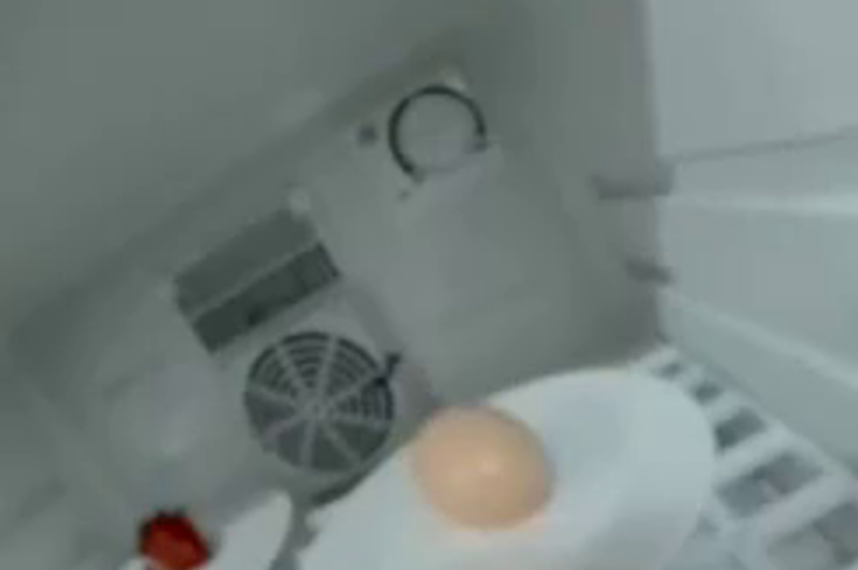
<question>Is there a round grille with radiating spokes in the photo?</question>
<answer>Yes, there is.</answer>
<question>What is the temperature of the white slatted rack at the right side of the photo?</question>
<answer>The temperature of the rack cannot be determined from the photo.</answer>
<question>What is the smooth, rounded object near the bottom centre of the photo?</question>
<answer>A pale brown egg.</answer>
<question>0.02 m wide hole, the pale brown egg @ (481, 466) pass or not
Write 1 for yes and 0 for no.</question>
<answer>0</answer>
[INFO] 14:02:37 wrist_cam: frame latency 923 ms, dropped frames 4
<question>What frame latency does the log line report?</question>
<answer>The log line reports a frame latency of 923 ms.</answer>
